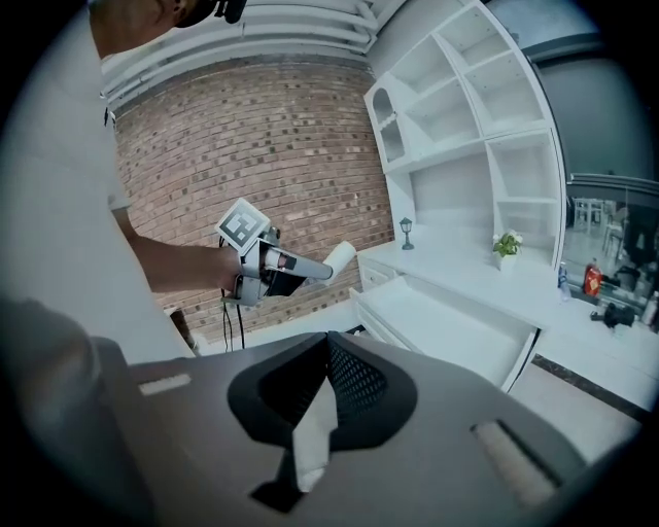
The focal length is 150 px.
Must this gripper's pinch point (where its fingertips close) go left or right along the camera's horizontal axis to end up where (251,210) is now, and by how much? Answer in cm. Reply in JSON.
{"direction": "left", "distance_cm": 10.7}

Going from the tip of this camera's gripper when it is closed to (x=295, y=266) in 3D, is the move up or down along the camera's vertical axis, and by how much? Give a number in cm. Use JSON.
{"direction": "up", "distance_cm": 4.1}

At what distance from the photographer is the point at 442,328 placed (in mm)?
428

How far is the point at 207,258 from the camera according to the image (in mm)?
209

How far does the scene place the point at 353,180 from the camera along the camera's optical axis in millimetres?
1080

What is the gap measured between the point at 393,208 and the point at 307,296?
36.12 inches

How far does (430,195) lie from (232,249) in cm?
128.3

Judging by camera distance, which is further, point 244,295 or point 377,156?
point 377,156

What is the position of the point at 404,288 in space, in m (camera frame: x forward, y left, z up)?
(0.702, -0.358, -0.148)

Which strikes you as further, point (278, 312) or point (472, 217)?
point (278, 312)

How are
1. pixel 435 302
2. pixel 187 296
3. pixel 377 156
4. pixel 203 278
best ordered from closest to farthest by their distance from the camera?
pixel 203 278 < pixel 435 302 < pixel 187 296 < pixel 377 156

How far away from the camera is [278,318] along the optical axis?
1093mm

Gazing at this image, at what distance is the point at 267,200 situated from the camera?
92.0 cm

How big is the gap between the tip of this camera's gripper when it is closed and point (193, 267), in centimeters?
23.5

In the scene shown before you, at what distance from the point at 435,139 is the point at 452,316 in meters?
1.055

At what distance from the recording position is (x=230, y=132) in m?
0.743

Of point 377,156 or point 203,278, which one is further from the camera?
point 377,156

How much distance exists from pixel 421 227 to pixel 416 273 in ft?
2.355

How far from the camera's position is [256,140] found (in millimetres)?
815

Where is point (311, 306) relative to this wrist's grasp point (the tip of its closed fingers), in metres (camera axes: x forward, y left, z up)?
(1.056, 0.135, -0.318)

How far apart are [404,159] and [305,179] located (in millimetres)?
642

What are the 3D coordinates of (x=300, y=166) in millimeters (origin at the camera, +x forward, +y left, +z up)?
(942, 198, 613)

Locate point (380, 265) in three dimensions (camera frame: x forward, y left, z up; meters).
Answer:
(0.818, -0.273, -0.038)

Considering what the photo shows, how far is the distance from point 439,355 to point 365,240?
0.953m

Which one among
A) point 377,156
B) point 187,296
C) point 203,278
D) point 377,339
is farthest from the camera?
point 377,156

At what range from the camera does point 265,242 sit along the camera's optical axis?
0.216 meters

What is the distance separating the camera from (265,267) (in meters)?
0.230
